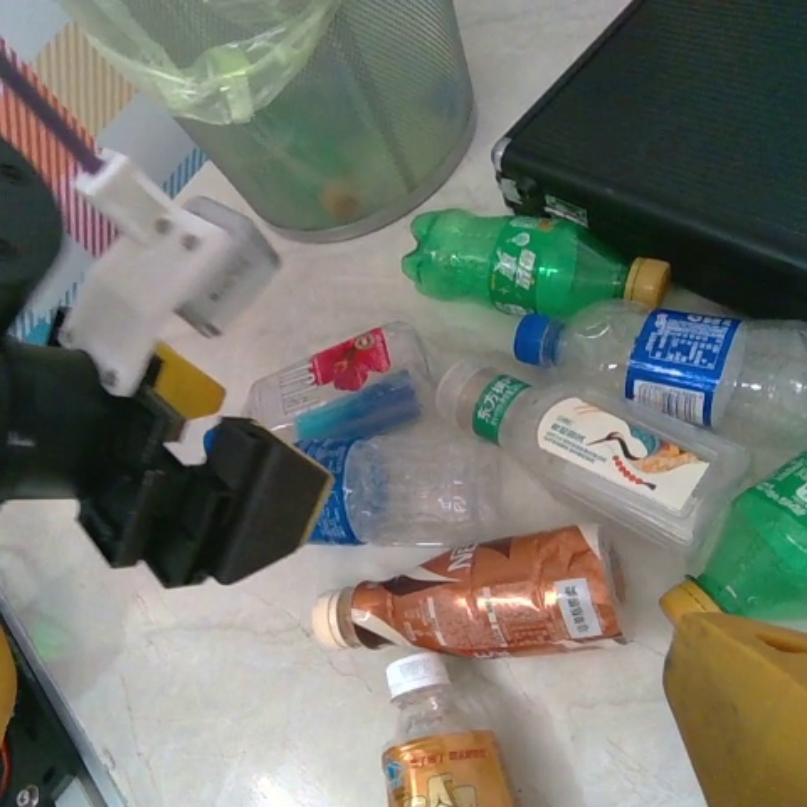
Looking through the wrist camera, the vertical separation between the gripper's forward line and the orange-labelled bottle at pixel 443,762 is 19.6 cm down.
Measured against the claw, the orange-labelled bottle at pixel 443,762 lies right.
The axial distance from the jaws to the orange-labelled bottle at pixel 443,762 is 12.2 cm.
